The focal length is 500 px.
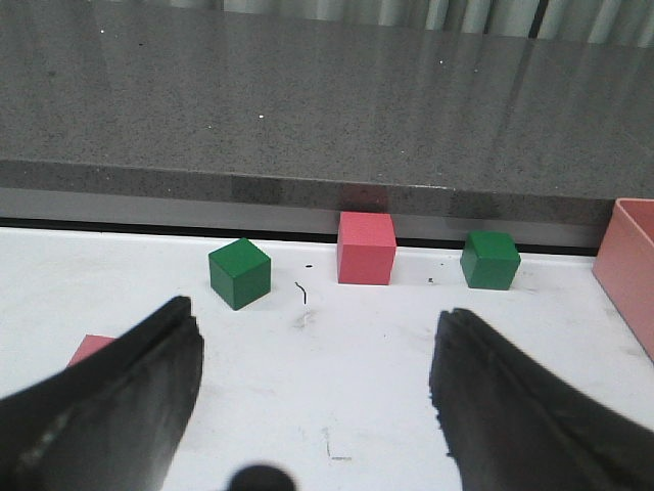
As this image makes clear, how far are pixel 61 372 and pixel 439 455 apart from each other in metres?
0.40

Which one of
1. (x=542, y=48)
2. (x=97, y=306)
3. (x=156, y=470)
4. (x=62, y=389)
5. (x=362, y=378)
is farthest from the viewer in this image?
(x=542, y=48)

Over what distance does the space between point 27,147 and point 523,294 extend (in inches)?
23.50

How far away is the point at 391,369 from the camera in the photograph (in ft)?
1.59

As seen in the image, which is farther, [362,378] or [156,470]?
[362,378]

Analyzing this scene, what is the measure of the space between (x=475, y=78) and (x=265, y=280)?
56.5 cm

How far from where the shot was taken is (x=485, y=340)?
95mm

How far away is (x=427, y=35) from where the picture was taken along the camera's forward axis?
106.0 cm

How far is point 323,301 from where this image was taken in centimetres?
55.3

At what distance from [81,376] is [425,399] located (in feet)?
1.40

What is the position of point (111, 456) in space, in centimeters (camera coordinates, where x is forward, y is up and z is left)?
(7.7, -3.6, 3.3)

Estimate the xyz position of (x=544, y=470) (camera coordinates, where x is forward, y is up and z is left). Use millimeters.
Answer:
(75, -36, -32)

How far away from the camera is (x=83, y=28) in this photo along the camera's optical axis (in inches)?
36.09

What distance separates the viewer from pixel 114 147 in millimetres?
595

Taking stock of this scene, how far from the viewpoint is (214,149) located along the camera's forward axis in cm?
61.0

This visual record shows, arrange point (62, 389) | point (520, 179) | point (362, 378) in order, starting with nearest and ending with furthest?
point (62, 389) → point (362, 378) → point (520, 179)

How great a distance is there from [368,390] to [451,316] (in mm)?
382

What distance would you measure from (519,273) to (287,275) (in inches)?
11.15

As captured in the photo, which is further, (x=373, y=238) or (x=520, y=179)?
(x=520, y=179)

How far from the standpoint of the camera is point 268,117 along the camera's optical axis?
2.270 feet

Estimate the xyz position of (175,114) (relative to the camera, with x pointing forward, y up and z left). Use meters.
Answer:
(0.678, 0.146, 0.205)

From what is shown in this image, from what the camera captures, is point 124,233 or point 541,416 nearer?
point 541,416

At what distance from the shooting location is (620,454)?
64 millimetres
